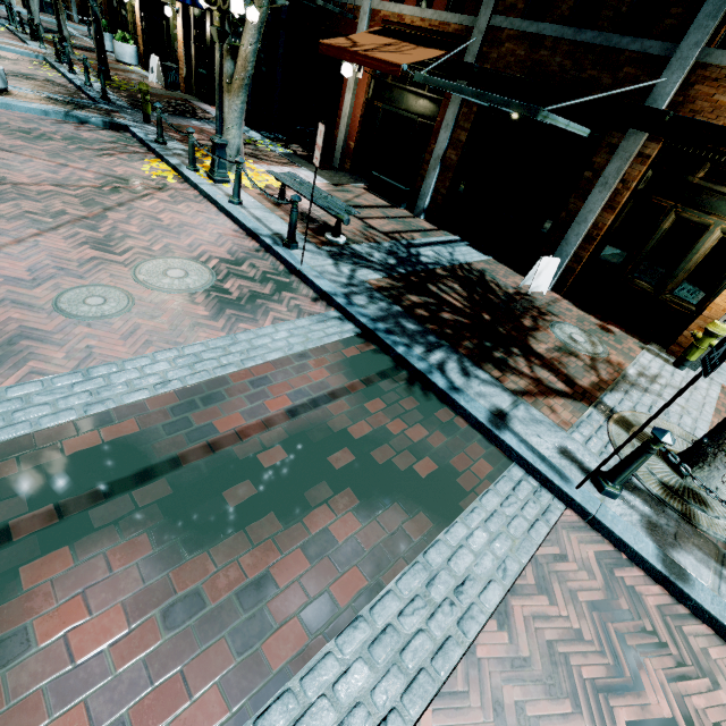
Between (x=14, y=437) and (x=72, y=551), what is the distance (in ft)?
3.71

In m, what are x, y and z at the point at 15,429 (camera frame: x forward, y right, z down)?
(2.82, -2.70, 0.52)

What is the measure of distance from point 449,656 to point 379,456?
1.57 metres

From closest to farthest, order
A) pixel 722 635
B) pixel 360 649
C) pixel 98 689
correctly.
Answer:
pixel 98 689 < pixel 360 649 < pixel 722 635

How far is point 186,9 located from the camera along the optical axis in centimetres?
1458

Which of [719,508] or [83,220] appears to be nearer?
[719,508]

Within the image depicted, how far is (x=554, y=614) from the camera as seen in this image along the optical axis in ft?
9.04

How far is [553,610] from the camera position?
2.77m

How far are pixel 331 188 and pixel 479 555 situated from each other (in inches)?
386

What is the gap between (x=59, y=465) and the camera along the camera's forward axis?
270 cm

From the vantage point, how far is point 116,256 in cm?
504

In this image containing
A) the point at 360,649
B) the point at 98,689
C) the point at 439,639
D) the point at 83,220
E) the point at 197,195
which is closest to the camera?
the point at 98,689

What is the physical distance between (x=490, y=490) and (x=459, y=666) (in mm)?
1512

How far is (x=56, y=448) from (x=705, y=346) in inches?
351

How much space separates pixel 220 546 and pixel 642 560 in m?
3.58

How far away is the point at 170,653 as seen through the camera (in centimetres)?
206

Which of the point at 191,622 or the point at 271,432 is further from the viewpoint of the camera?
the point at 271,432

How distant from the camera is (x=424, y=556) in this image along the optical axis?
113 inches

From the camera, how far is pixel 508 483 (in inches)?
144

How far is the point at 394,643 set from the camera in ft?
7.75

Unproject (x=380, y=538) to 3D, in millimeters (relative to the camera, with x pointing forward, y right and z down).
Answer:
(2885, 140, 1393)

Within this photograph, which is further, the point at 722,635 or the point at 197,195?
the point at 197,195

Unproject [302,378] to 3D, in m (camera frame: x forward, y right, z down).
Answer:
(4.08, -0.68, 0.17)
